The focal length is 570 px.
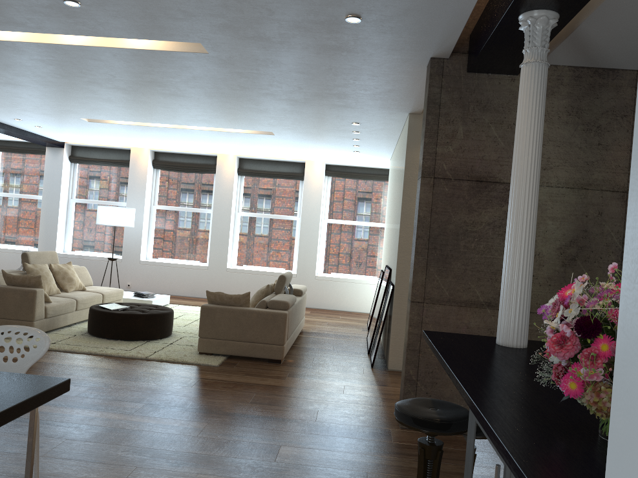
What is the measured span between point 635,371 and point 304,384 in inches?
196

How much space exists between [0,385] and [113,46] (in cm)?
350

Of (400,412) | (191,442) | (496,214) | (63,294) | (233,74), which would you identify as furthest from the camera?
(63,294)

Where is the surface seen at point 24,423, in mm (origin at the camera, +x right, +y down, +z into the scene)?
(-2074, 1301, 4056)

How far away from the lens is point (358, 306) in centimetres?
1166

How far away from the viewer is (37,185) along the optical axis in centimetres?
1252

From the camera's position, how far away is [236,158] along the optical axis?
469 inches

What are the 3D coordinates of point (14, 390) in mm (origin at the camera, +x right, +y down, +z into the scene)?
(-1288, 641, 2433)

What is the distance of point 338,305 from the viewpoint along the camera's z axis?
38.4 ft

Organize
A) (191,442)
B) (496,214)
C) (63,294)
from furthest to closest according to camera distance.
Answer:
(63,294) > (496,214) > (191,442)

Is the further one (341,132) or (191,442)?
(341,132)

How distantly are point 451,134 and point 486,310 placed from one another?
144 centimetres

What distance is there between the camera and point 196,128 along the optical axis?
9009mm

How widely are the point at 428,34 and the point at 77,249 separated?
34.1 feet

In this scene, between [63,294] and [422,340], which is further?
[63,294]

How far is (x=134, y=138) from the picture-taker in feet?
34.6

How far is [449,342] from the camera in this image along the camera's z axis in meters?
3.31

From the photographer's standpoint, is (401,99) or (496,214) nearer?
(496,214)

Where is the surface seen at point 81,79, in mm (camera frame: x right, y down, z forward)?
(-2625, -1763, 6346)

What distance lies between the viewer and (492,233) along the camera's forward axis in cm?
457

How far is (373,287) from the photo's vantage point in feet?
38.2

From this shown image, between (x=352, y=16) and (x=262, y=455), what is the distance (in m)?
3.01

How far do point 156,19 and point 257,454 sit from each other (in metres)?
3.21
